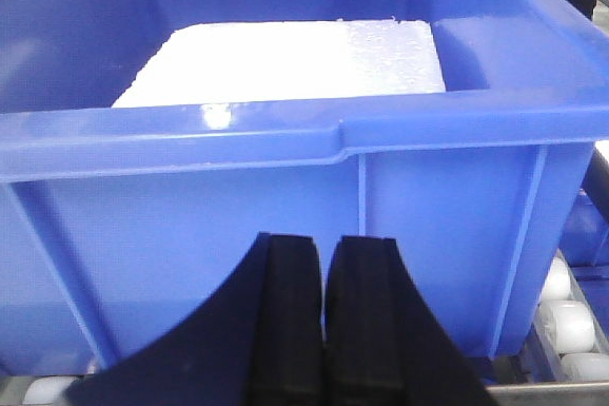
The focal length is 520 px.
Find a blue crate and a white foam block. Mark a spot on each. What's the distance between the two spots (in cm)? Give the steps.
Blue crate: at (302, 213), depth ~ 21.3 cm
White foam block: at (292, 58), depth ~ 43.3 cm
Gap in the image plane ~ 10.6 cm
Depth gap = 43.3 - 21.3 = 22.0 cm
Total distance = sqrt(gap in the image plane**2 + depth gap**2) = sqrt(10.6**2 + 22.0**2) = 24.4 cm
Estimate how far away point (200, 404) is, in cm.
6.2
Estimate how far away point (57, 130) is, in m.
0.17
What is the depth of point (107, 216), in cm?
21.2
